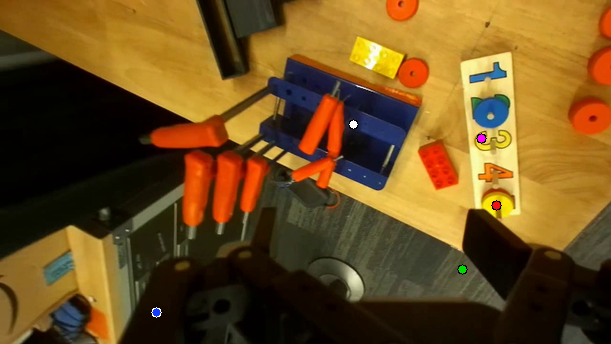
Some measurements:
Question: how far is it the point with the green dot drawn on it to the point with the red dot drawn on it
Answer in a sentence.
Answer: I get 1301 mm.

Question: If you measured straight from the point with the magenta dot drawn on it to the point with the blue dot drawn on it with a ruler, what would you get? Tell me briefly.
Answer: Close to 454 mm.

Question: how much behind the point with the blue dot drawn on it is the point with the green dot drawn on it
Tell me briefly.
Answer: Roughly 1520 mm farther from the camera.

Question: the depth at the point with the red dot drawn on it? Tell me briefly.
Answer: Estimated at 459 mm.

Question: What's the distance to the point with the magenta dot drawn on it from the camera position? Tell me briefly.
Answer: Roughly 450 mm from the viewpoint.

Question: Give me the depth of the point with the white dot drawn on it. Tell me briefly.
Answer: 440 mm.

